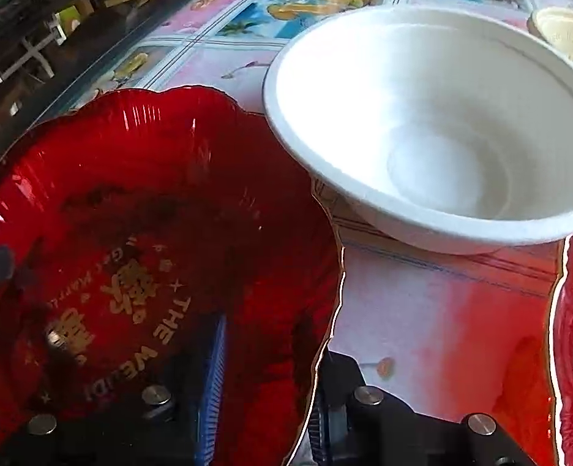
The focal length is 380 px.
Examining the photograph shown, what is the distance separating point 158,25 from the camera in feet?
1.053

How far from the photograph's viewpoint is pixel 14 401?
12.3cm

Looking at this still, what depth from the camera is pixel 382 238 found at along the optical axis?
6.22 inches

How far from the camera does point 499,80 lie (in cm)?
16.8

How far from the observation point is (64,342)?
0.142 m

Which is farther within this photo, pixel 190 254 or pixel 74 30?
pixel 74 30

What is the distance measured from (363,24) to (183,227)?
13.8cm

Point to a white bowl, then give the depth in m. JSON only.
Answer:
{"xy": [447, 129], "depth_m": 0.191}

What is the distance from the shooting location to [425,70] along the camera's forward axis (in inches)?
7.29

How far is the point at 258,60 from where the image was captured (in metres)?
0.253

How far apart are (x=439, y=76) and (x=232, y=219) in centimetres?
13.7

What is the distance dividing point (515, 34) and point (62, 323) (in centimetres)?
26.9

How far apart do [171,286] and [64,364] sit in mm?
60

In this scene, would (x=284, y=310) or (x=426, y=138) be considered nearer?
(x=284, y=310)

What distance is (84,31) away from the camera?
45.83 inches

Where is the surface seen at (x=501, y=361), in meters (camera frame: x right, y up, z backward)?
(0.082, -0.048, -0.121)

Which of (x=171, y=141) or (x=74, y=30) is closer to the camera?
(x=171, y=141)

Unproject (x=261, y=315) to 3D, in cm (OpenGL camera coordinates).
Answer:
(-0.9, -3.0, -13.5)
